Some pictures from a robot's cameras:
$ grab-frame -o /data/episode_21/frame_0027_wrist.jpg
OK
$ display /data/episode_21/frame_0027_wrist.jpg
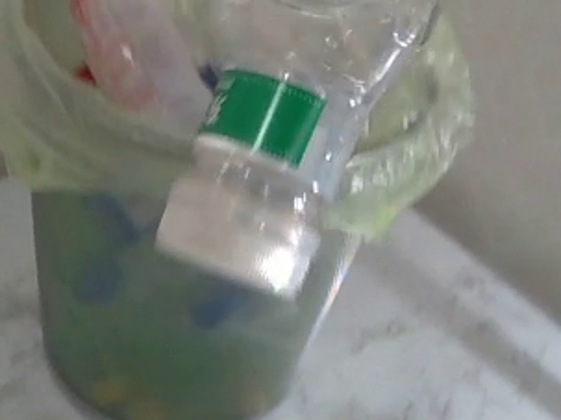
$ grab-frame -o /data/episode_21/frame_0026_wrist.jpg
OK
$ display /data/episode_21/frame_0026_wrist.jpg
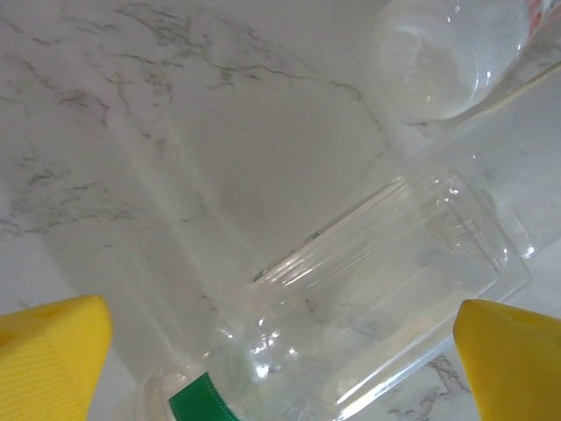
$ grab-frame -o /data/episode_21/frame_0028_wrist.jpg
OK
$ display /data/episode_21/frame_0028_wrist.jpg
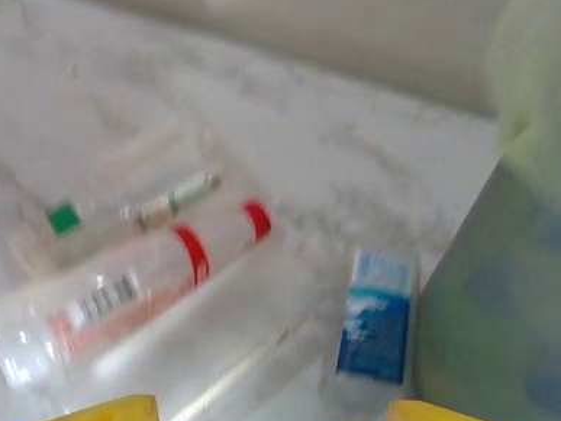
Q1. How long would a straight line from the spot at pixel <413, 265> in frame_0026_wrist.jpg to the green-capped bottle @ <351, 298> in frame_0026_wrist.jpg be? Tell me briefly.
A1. That's roughly 1.5 inches.

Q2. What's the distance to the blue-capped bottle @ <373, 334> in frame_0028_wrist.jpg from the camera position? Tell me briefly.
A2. The camera is 14.0 inches from the blue-capped bottle @ <373, 334> in frame_0028_wrist.jpg.

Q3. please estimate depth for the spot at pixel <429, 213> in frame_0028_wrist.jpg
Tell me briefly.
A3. The camera is 18.8 inches from the spot at pixel <429, 213> in frame_0028_wrist.jpg.

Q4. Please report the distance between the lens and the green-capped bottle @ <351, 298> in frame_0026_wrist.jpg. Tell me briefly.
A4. Its depth is about 6.8 inches.

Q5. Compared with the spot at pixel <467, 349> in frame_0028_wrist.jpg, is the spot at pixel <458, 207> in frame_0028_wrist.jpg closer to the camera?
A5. No

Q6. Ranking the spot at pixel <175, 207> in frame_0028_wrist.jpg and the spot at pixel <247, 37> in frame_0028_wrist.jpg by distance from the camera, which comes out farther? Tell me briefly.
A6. It would be the spot at pixel <247, 37> in frame_0028_wrist.jpg.

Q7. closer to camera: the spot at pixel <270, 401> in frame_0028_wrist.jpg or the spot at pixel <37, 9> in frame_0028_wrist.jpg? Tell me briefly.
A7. Looks like the spot at pixel <270, 401> in frame_0028_wrist.jpg.

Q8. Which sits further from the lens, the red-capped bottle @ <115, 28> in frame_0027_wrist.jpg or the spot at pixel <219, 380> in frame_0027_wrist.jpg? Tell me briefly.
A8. I'd go with the spot at pixel <219, 380> in frame_0027_wrist.jpg.

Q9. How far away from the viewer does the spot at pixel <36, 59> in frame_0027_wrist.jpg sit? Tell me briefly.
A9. I'd estimate 14.1 inches.

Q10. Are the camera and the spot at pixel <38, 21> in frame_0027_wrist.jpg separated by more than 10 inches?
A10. Yes

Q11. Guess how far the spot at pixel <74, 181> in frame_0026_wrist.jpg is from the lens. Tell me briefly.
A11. Roughly 6.5 inches.

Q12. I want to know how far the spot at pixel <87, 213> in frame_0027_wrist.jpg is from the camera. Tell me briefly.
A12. It's roughly 16.1 inches from the lens.

